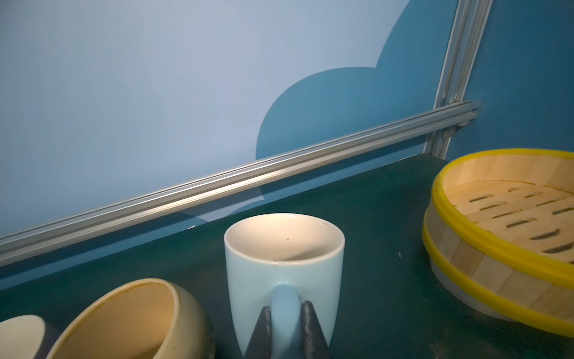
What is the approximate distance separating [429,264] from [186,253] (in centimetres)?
32.3

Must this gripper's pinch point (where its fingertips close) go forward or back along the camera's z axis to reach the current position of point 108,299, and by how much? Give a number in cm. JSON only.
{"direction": "forward", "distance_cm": 5.6}

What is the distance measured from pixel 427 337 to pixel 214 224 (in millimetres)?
306

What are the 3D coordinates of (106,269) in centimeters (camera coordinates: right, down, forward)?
(-26.4, 10.4, 29.9)

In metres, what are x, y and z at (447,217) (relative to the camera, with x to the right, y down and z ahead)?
(0.149, 0.019, 0.181)

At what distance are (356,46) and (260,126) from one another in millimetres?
191

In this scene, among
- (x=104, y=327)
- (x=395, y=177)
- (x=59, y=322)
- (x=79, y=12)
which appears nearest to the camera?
(x=104, y=327)

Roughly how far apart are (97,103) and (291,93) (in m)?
0.260

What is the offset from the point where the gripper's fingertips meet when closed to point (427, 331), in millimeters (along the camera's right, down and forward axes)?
(132, 66, 88)

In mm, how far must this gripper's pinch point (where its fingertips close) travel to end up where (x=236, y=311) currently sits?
28

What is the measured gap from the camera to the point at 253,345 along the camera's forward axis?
6.9cm

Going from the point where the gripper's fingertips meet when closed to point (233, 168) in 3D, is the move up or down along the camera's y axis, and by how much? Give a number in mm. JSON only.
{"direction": "up", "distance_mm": 89}

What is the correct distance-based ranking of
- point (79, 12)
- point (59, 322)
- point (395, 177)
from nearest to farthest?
point (79, 12) < point (59, 322) < point (395, 177)

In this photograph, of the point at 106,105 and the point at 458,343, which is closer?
the point at 458,343

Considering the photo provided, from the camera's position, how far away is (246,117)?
31.9 cm

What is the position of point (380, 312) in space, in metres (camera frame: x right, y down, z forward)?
(0.098, 0.110, 0.200)

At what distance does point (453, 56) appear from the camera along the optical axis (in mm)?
354

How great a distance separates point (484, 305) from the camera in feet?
0.559

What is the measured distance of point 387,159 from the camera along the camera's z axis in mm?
422

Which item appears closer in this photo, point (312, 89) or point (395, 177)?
point (312, 89)

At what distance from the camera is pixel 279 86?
312 mm

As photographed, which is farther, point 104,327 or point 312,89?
point 312,89

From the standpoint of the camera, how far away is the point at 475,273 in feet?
0.539

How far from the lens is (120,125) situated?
10.77 inches

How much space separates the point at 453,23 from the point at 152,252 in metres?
0.606

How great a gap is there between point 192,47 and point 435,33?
38.9 centimetres

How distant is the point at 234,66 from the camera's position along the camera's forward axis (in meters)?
0.283
